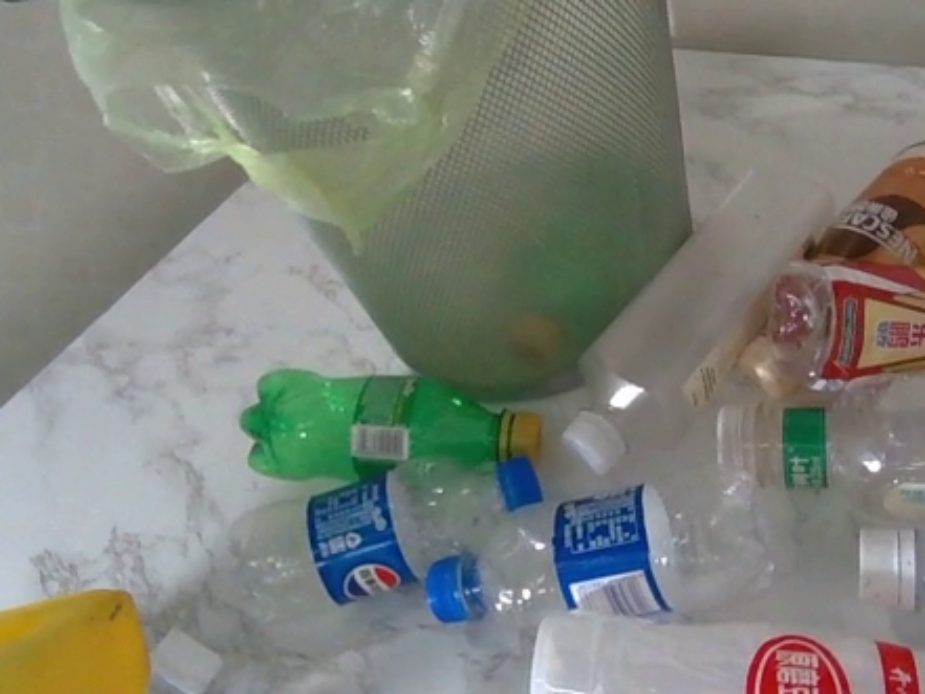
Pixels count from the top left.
If the green bottle located at [319, 428] stays put and the white bottle located at [674, 344] is nudged sideways toward it, is the white bottle located at [674, 344] nudged left or right?
Answer:
Left.
Suppose the picture is spun 180°: on which side of the blue cap located at [519, 483] does the green bottle located at [319, 428] land, right or left?
Answer:
Right.
To guide a person at the camera from the white bottle located at [674, 344] to the blue cap located at [519, 483], do I say go right or left?
Answer:
Left.
Zoomed in at the top of this image and scrolling down, which of the blue cap located at [519, 483] or the white bottle located at [674, 344] comes into view first?
Answer:
The white bottle.
